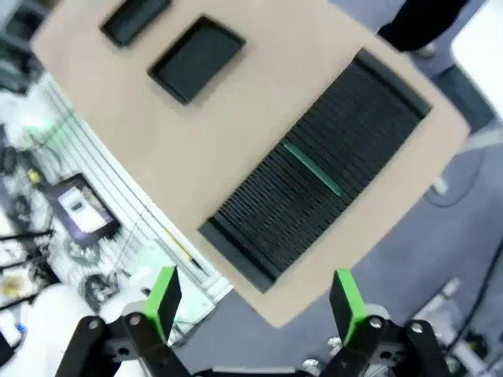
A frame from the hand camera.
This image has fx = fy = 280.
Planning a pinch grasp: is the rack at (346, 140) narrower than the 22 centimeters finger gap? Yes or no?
yes

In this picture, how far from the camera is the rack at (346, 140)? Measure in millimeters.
497 millimeters

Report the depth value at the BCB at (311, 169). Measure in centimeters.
51.0 centimeters

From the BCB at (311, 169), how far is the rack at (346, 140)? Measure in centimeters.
8.6 centimeters

